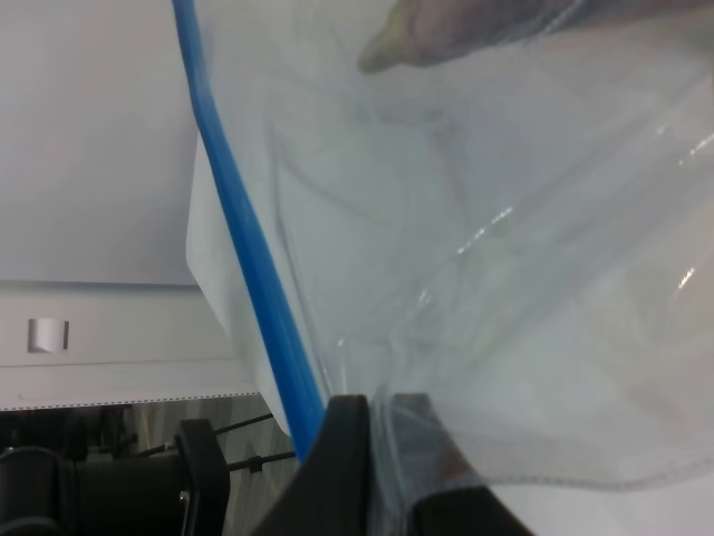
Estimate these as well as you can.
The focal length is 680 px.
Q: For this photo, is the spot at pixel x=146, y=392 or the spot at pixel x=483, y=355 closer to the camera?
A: spot at pixel x=483, y=355
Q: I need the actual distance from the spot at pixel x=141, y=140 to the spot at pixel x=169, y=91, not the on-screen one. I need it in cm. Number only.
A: 6.9
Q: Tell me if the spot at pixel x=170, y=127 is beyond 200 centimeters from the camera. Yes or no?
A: No
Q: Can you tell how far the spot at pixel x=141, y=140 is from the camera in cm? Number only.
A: 81.5
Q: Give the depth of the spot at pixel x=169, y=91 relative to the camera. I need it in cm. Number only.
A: 79.4
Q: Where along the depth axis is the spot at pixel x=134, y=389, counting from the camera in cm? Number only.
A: 142.9
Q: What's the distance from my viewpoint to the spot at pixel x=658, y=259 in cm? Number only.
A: 25.6
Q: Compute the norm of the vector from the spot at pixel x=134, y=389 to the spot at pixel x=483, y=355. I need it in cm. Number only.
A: 126.8
